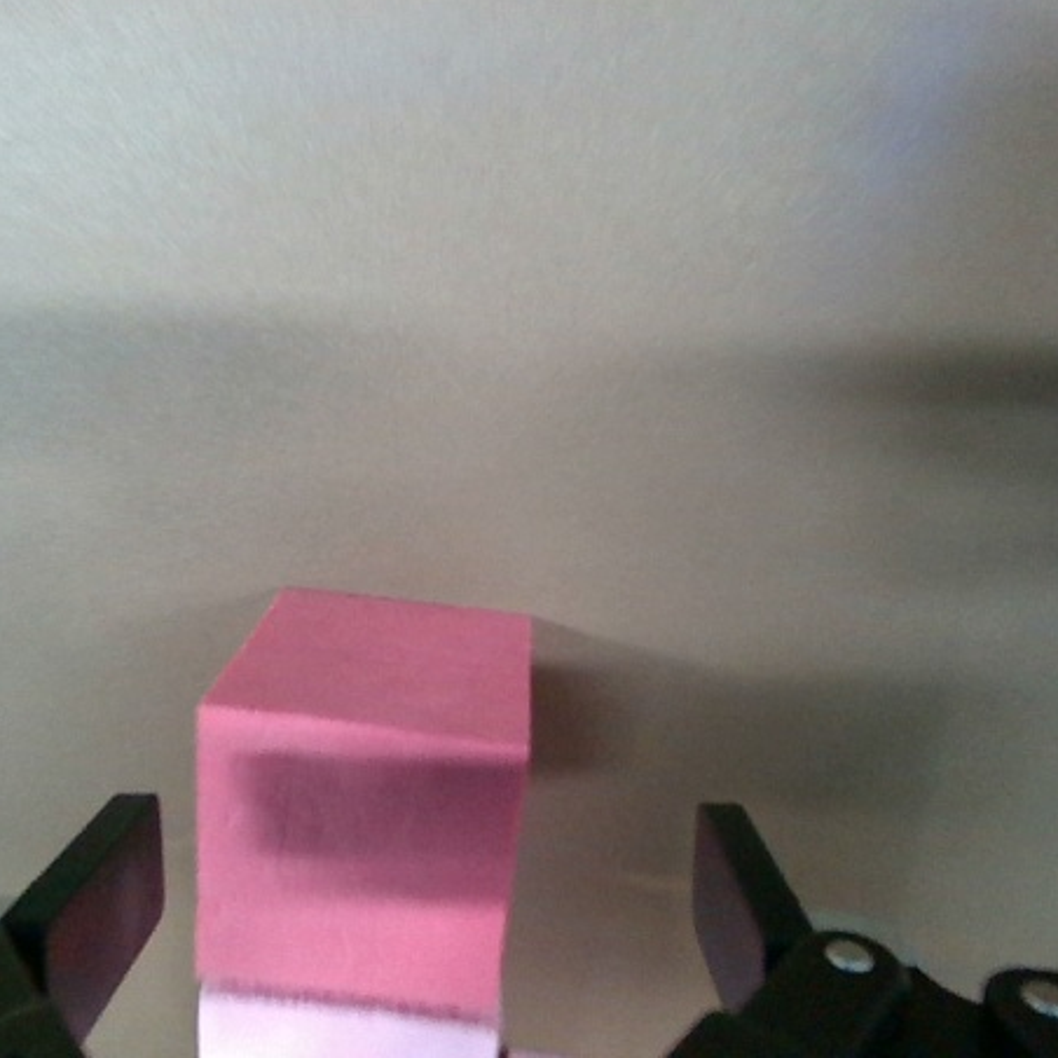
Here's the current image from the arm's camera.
longest extent of the pink block at (368,719): 82 mm.
the pink block at (368,719) range from camera: 163 mm.
breadth of the pink block at (368,719): 58 mm.
